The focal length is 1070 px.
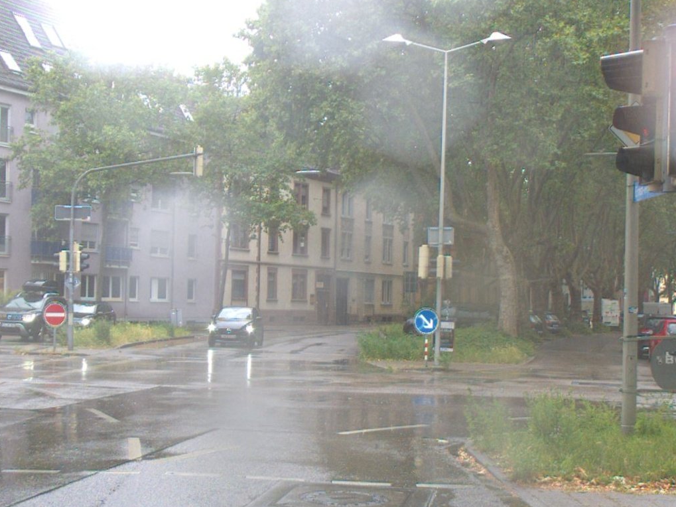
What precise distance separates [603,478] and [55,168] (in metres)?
46.1

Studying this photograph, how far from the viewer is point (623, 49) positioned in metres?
7.29

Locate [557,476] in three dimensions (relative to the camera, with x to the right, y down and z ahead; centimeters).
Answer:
(190, 184, 925)

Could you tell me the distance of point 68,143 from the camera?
52065mm

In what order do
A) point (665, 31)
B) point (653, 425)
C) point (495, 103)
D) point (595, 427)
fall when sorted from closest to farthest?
point (665, 31)
point (595, 427)
point (653, 425)
point (495, 103)

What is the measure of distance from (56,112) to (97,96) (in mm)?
4386

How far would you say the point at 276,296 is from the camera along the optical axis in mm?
79458

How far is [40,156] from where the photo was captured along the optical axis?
170ft

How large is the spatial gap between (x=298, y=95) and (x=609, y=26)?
30.4 m

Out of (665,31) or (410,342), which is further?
(410,342)

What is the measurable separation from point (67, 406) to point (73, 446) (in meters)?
1.06

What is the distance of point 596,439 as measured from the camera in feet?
32.8

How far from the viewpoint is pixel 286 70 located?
35202 mm

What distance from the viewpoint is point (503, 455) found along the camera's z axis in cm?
1051

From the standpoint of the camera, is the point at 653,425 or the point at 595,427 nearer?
the point at 595,427

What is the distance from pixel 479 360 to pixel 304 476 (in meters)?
23.0

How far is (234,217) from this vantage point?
70.1 m

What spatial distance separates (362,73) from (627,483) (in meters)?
25.7

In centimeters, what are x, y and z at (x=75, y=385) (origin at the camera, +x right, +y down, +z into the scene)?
(-732, 348, 2946)

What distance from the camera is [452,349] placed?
32315 millimetres

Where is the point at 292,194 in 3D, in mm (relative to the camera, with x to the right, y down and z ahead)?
(-2821, -3534, 67041)

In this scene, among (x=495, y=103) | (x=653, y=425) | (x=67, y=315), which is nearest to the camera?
(x=653, y=425)

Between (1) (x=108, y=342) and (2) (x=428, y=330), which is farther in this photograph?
(1) (x=108, y=342)
